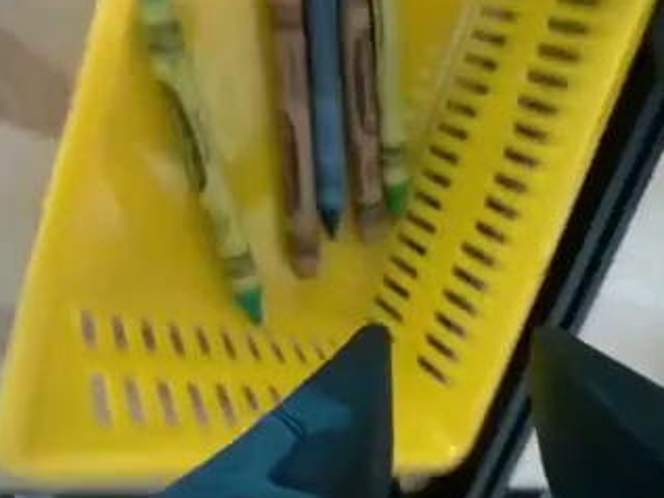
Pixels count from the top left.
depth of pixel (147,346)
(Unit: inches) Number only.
7.0

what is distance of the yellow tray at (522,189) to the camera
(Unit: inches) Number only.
7.1

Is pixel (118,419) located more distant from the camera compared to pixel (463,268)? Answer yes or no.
no

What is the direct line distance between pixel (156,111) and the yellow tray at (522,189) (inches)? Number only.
3.8

